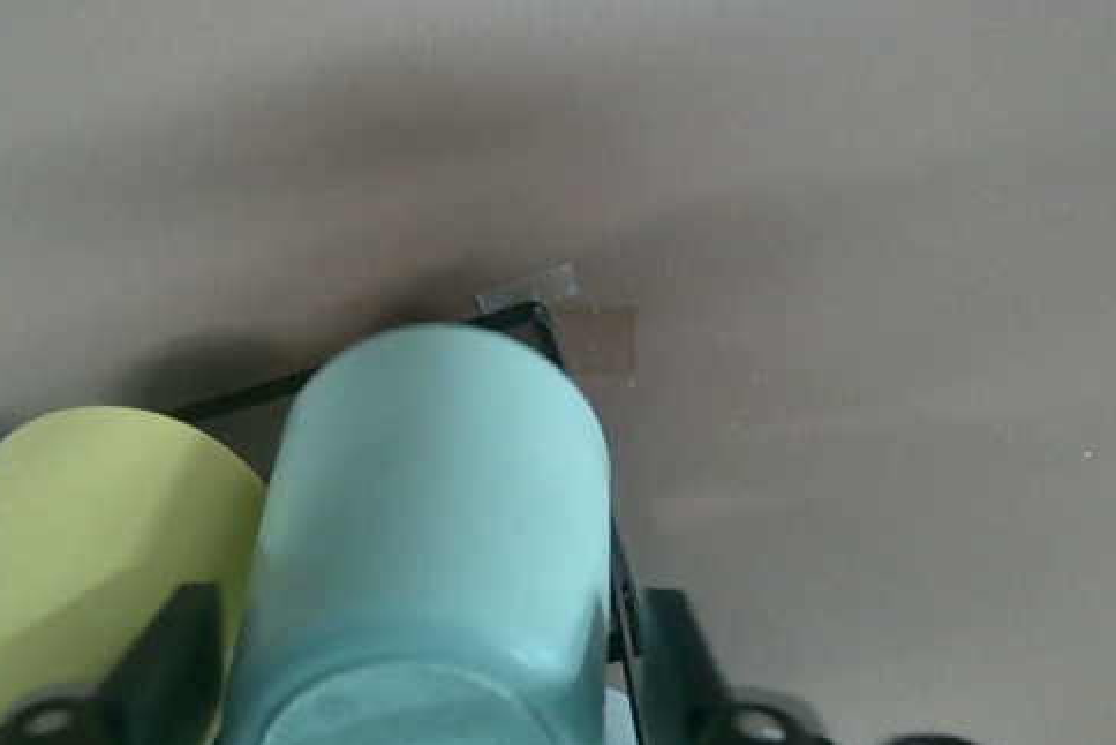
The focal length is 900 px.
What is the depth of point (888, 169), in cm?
26.4
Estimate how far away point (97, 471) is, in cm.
18.1
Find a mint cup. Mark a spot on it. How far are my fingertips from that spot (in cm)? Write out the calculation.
Where the fingertips would meet: at (438, 623), depth ≈ 16.4 cm
Mint cup: at (436, 529), depth ≈ 14.1 cm
Ahead = object depth − fingertip depth = 14.1 − 16.4 = -2.3 cm
Right of the fingertips ≈ 0.1 cm
Down from the fingertips ≈ -2.3 cm
Distance = √(ahead² + right² + down²) = √((-2.3)² + 0.1² + (-2.3)²) = 3.3 cm
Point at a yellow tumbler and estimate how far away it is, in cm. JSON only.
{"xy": [56, 550], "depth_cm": 16.3}
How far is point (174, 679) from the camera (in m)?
0.130
